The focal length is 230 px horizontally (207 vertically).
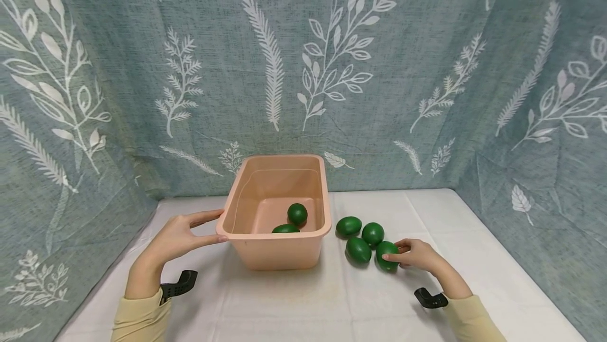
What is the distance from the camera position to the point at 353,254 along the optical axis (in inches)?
22.35

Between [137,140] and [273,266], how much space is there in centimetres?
49.3

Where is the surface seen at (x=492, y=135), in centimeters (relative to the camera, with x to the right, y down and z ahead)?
(49.8, -10.6, 65.6)

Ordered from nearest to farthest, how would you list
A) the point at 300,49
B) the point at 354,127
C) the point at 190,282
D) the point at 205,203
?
the point at 190,282
the point at 300,49
the point at 354,127
the point at 205,203

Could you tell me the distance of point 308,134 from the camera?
0.645 m

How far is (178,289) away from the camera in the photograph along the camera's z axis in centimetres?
39.4

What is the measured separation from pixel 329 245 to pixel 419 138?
0.414 metres

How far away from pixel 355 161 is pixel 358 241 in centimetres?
25.8

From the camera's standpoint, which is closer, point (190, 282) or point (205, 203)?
point (190, 282)

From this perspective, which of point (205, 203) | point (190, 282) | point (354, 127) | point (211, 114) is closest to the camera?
point (190, 282)

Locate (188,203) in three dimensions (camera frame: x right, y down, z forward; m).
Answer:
(-0.398, 0.119, 0.747)

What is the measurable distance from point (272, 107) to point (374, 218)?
0.456 meters

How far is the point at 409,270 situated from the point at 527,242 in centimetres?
29.8

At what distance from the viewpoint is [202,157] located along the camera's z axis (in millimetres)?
641

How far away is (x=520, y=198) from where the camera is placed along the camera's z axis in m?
0.596

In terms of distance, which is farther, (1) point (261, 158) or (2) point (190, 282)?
(1) point (261, 158)

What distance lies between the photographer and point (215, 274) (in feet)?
1.799

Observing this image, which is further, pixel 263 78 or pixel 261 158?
pixel 261 158

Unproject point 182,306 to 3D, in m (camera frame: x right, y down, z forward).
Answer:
(-0.274, 0.315, 0.489)

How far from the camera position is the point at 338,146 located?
67.3 cm

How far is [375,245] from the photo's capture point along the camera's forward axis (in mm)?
596

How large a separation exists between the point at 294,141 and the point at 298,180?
0.507 ft

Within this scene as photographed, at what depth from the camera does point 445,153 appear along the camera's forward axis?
71.6 cm
